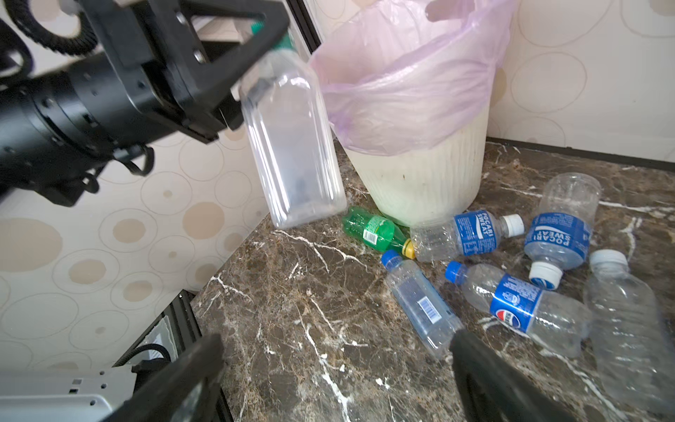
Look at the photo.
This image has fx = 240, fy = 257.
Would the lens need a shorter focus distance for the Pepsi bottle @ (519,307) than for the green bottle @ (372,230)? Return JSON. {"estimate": "yes"}
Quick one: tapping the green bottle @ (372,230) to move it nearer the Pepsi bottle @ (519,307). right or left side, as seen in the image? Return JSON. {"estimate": "left"}
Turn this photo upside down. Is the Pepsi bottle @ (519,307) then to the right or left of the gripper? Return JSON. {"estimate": "left"}
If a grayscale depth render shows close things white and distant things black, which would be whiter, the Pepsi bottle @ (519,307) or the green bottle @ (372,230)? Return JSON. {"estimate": "the Pepsi bottle"}
